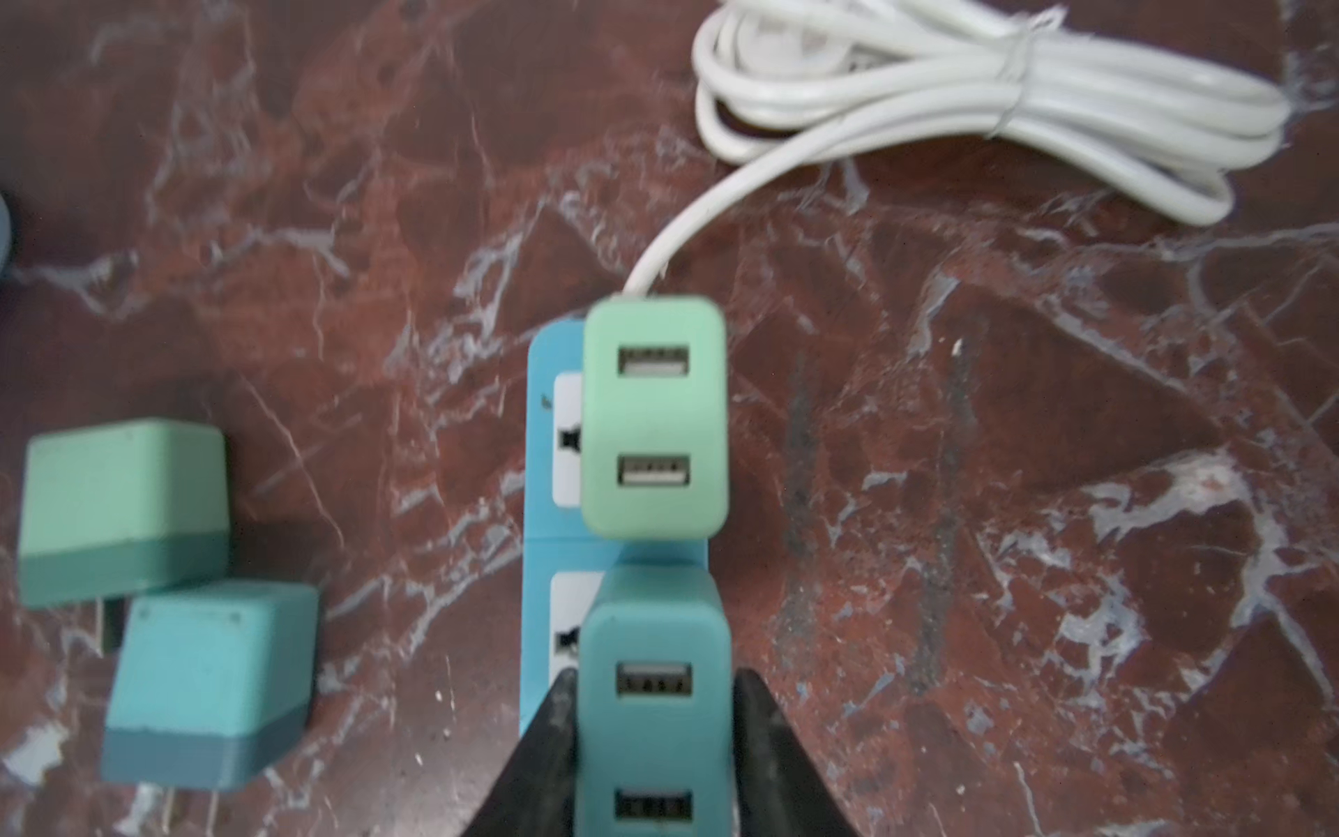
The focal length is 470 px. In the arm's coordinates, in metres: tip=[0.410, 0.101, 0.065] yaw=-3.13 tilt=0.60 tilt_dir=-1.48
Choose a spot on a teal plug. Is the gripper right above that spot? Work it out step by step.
Teal plug: pixel (656, 747)
Spot straight below the gripper: (646, 691)
Error right in the picture ≈ 0.002 m
Error up in the picture ≈ -0.001 m
Picture right, in the arm's axes = (cos(yaw), sin(yaw)) = (cos(-3.13), sin(-3.13)) = (-1.000, -0.012)
Picture up, in the arm's axes = (-sin(yaw), cos(yaw)) = (0.012, -1.000)
Move = error right × picture right + error up × picture up = 0.002 × (-1.000, -0.012) + (-0.001) × (0.012, -1.000) = (-0.002, 0.001) m
Goal = tip + move = (0.410, 0.101) + (-0.002, 0.001) = (0.408, 0.102) m
Distance to move = √((-0.002)² + 0.001²) = 0.002 m
Lined up (within 0.02 m)? 0.002 < 0.02, so yes
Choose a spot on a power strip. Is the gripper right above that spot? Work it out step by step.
Power strip: pixel (551, 543)
Spot straight below the gripper: (646, 691)
Error right in the picture ≈ -0.025 m
Error up in the picture ≈ 0.025 m
Picture right, in the arm's axes = (cos(yaw), sin(yaw)) = (cos(-3.13), sin(-3.13)) = (-1.000, -0.012)
Picture up, in the arm's axes = (-sin(yaw), cos(yaw)) = (0.012, -1.000)
Move = error right × picture right + error up × picture up = -0.025 × (-1.000, -0.012) + 0.025 × (0.012, -1.000) = (0.025, -0.025) m
Goal = tip + move = (0.410, 0.101) + (0.025, -0.025) = (0.435, 0.076) m
Distance to move = √(0.025² + (-0.025)²) = 0.035 m
Lined up (within 0.02 m)? 0.035 ≥ 0.02, so no
